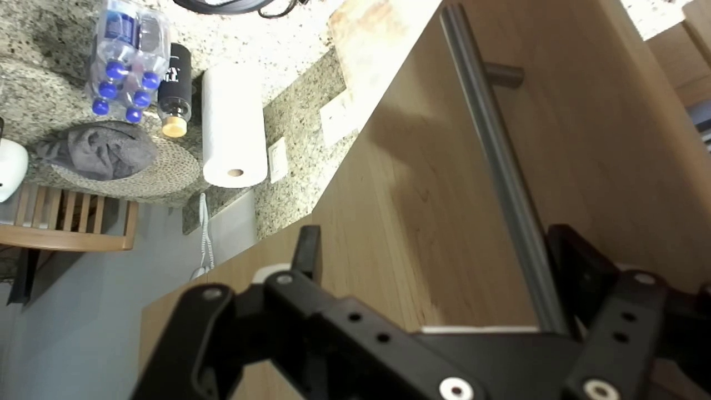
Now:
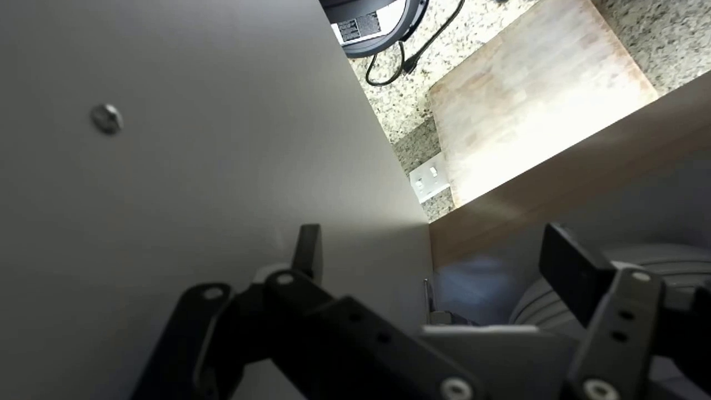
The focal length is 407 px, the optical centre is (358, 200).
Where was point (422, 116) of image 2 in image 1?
[326, 45]
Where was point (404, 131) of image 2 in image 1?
[310, 61]
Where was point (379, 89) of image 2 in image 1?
[275, 21]
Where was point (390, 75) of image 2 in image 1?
[285, 5]
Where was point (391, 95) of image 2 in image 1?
[290, 27]
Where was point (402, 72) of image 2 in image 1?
[297, 2]
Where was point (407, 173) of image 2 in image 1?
[318, 110]
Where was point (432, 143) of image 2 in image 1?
[339, 76]
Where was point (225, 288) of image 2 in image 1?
on the gripper
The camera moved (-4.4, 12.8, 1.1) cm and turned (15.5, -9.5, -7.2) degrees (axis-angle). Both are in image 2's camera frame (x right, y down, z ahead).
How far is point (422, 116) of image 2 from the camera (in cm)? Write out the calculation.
In image 1: (326, 45)
Lens distortion: small
Corrected for the turn = (326, 45) rotated by (-15.5, 9.5, 7.2) degrees = (406, 163)
Shift in y = 163 - 116 = 47 px
Pixels from centre = 163 - 200 = -37 px
Depth = (focal length * move down - pixels from centre * move ahead) / shift = (407 * 12.8 - (-37) * 1.1) / 47 = (5209.6 - (-40.7)) / 47 = 5250.3 / 47 = 111.7 cm
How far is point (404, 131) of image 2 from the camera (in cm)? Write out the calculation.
In image 1: (310, 61)
Lens distortion: small
Corrected for the turn = (310, 61) rotated by (-15.5, 9.5, 7.2) degrees = (389, 176)
Shift in y = 176 - 131 = 45 px
Pixels from centre = 176 - 200 = -24 px
Depth = (focal length * move down - pixels from centre * move ahead) / shift = (407 * 12.8 - (-24) * 1.1) / 45 = (5209.6 - (-26.4)) / 45 = 5236 / 45 = 116.4 cm
